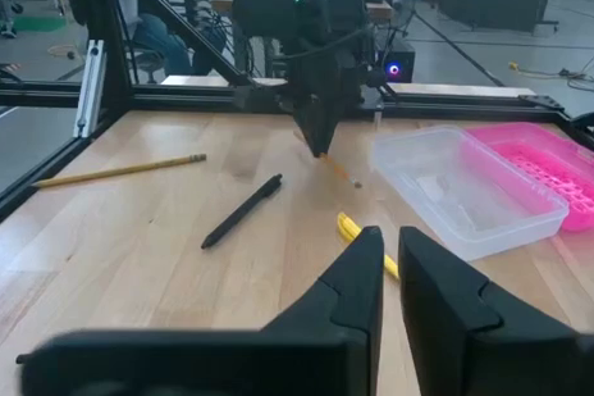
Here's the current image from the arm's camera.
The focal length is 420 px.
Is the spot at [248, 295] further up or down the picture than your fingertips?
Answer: Down.
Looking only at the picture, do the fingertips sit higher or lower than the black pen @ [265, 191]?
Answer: Lower.
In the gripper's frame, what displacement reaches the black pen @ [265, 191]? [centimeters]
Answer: Left by 11.0cm, down by 12.5cm, forward by 33.2cm.
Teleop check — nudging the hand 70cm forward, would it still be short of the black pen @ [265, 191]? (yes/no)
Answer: No.
